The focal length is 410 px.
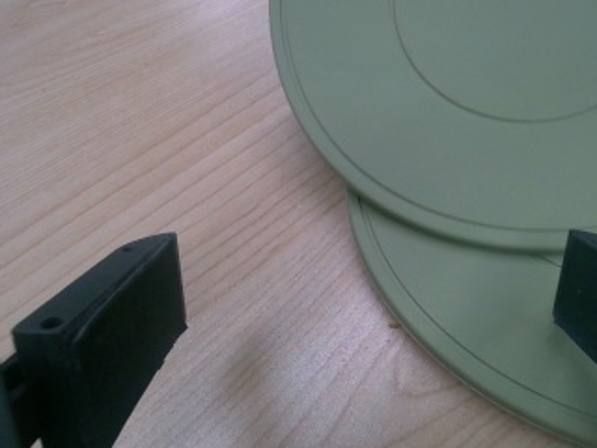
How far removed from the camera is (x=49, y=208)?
0.16 metres

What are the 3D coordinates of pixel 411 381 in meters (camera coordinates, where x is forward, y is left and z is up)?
(0.107, -0.031, -0.043)

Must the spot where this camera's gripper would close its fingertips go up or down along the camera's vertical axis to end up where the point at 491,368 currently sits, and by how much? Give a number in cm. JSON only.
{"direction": "down", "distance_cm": 2.5}

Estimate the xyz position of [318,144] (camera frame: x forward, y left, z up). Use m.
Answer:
(0.125, -0.006, 0.025)

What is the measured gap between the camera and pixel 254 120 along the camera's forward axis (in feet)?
0.56

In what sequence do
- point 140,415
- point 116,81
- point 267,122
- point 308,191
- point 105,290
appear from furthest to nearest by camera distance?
1. point 116,81
2. point 267,122
3. point 308,191
4. point 140,415
5. point 105,290

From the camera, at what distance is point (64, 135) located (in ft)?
0.60

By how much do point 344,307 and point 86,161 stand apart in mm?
124

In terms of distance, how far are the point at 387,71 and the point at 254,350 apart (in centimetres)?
9.5

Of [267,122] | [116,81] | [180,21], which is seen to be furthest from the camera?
[180,21]

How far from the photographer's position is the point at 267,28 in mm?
204

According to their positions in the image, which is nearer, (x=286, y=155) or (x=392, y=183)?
(x=392, y=183)

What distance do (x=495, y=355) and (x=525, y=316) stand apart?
11 mm

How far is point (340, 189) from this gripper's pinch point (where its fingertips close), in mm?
38

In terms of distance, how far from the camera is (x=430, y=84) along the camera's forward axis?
0.12 meters

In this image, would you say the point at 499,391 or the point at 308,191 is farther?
the point at 308,191

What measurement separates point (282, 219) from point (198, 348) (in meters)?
0.05

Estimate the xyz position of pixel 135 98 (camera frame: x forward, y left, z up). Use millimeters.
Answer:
(190, 75, 58)

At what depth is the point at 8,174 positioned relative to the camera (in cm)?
17.5

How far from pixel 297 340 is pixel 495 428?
56 millimetres

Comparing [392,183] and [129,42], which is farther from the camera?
[129,42]

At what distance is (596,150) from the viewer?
0.365 feet

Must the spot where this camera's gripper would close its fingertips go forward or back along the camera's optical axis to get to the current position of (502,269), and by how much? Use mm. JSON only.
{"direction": "back", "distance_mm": 20}

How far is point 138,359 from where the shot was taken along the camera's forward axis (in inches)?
2.97

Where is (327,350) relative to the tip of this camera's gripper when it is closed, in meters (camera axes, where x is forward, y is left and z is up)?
(0.004, 0.010, -0.030)

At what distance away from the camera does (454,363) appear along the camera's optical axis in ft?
0.32

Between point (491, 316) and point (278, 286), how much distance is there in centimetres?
6.4
